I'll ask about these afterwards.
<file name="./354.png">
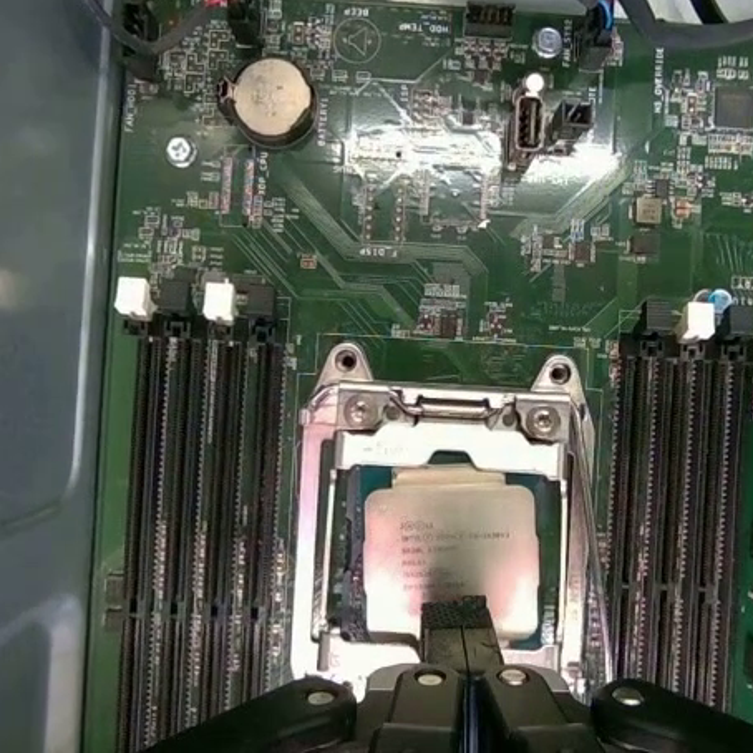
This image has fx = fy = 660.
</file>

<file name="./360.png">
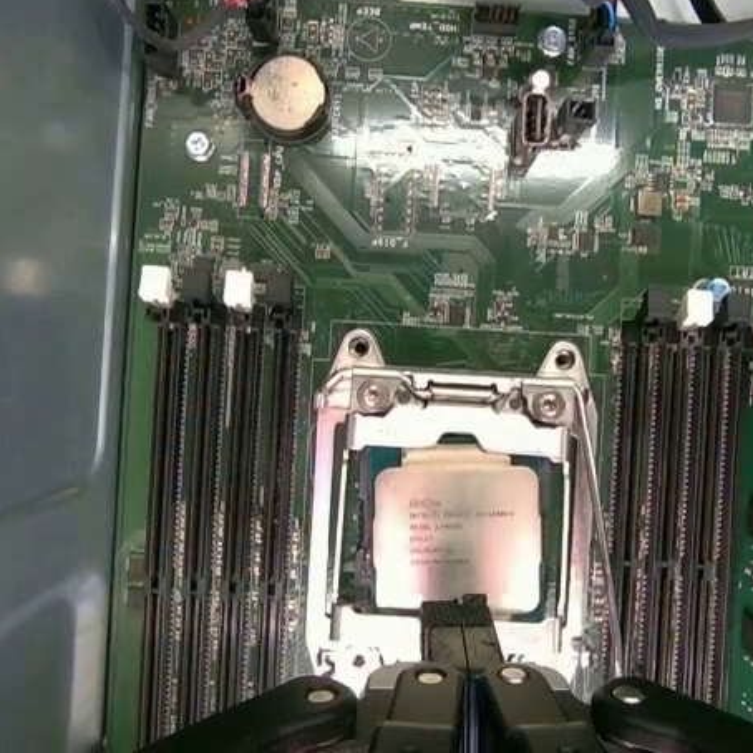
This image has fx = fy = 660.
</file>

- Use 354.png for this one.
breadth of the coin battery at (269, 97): 2.2 centimetres
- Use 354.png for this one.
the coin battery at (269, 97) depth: 16.6 centimetres
